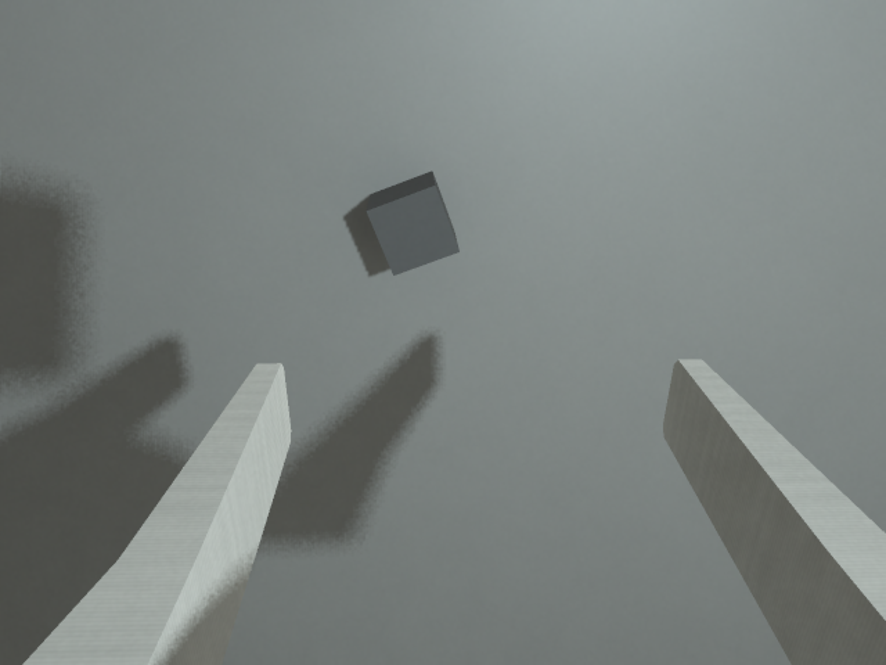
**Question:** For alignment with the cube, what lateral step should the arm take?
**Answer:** Left: 0.014 m

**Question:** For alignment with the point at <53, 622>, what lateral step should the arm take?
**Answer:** Left: 0.185 m

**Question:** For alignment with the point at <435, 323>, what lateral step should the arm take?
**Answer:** Left: 0.007 m

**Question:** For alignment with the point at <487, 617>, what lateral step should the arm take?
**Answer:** Right: 0.018 m

